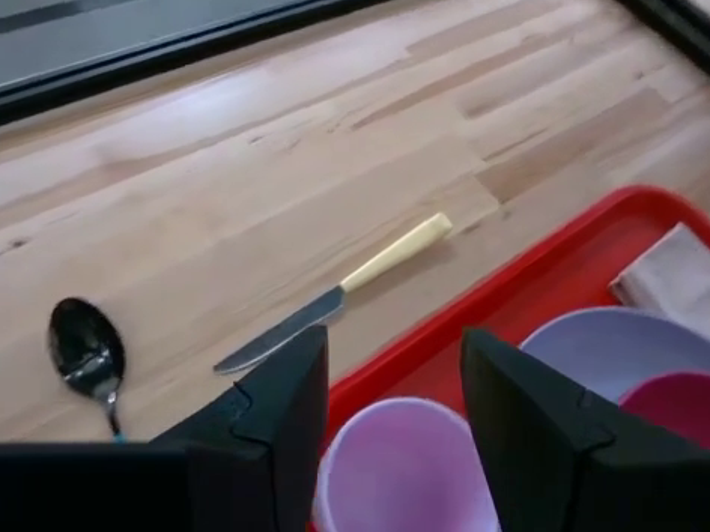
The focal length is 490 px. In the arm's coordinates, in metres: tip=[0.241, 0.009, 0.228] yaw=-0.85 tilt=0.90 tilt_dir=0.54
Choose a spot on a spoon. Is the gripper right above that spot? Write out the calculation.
Spoon: at (87, 352)
Going straight down, the gripper lands at: (291, 480)
Offset right in the picture: about -0.135 m
Offset up in the picture: about 0.069 m
Picture right, in the arm's axes = (cos(yaw), sin(yaw)) = (cos(-0.85), sin(-0.85)) = (0.660, -0.751)
Picture up, in the arm's axes = (-sin(yaw), cos(yaw)) = (0.751, 0.660)
Move = offset right * picture right + offset up * picture up = -0.135 * (0.660, -0.751) + 0.069 * (0.751, 0.660) = (-0.037, 0.147) m
New position = tip + move = (0.241, 0.009) + (-0.037, 0.147) = (0.204, 0.156) m
Distance to move = sqrt((-0.037)^2 + 0.147^2) = 0.152 m
Lined up (within 0.02 m)? 0.152 >= 0.02, so no
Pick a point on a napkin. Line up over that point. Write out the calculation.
Napkin: at (679, 283)
Going straight down, the gripper lands at: (291, 480)
Offset right in the picture: about 0.319 m
Offset up in the picture: about 0.160 m
Picture right, in the arm's axes = (cos(yaw), sin(yaw)) = (cos(-0.85), sin(-0.85)) = (0.660, -0.751)
Picture up, in the arm's axes = (-sin(yaw), cos(yaw)) = (0.751, 0.660)
Move = offset right * picture right + offset up * picture up = 0.319 * (0.660, -0.751) + 0.160 * (0.751, 0.660) = (0.331, -0.134) m
New position = tip + move = (0.241, 0.009) + (0.331, -0.134) = (0.572, -0.125) m
Distance to move = sqrt(0.331^2 + (-0.134)^2) = 0.357 m
Already lined up (within 0.02 m)? 0.357 >= 0.02, so no
